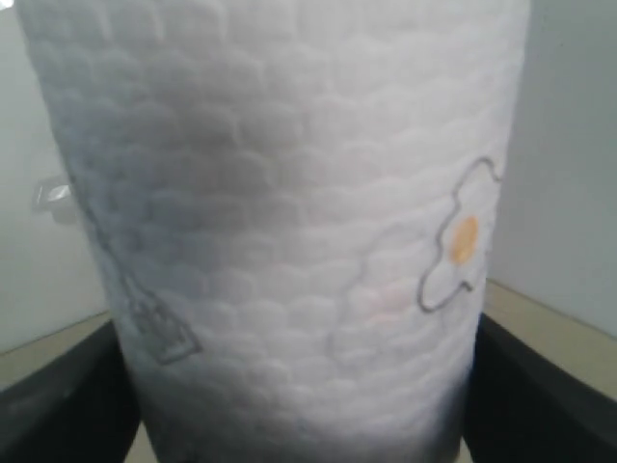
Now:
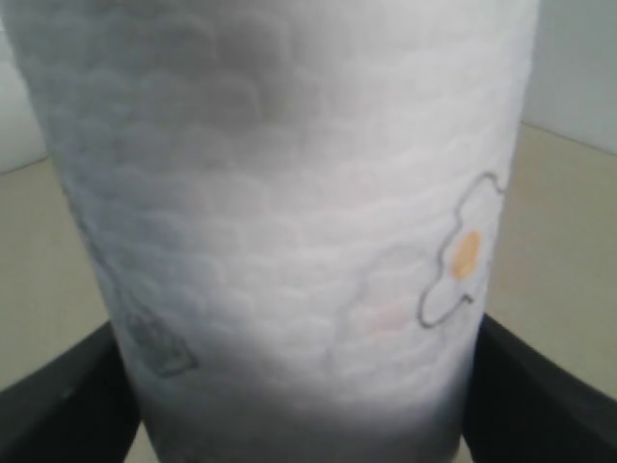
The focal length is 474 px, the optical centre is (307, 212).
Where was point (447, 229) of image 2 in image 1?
moved
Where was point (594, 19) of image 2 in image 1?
[560, 223]
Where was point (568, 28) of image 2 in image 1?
[540, 227]
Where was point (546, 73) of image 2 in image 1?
[527, 259]
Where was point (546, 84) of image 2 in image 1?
[528, 267]
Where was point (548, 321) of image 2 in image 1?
out of view
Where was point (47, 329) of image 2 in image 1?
out of view
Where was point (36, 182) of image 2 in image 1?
hidden
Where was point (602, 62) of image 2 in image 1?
[571, 256]
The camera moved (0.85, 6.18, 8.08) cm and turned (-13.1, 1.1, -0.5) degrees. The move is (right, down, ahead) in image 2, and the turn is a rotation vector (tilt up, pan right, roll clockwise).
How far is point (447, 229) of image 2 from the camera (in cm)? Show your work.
In image 1: it moved, so can't triangulate
Estimated depth ≈ 6.4 cm
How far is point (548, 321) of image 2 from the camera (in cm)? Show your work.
In image 1: out of view, so can't triangulate
Estimated depth ≈ 29.1 cm
